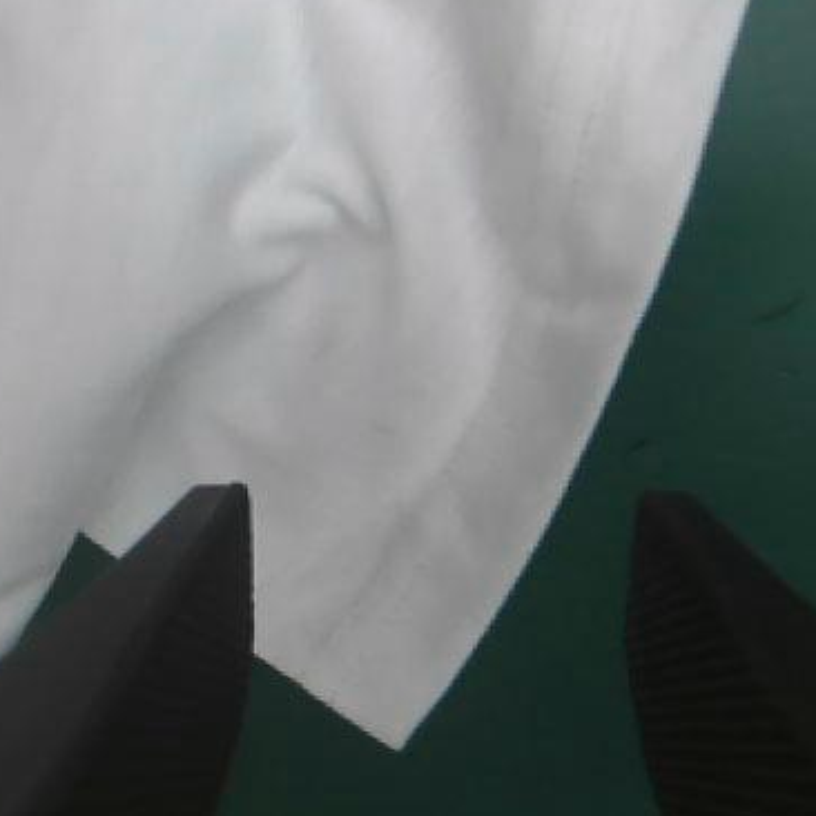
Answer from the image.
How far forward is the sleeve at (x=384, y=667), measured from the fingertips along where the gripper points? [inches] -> 2.1 inches
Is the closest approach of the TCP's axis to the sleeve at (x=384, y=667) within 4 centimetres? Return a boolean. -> false
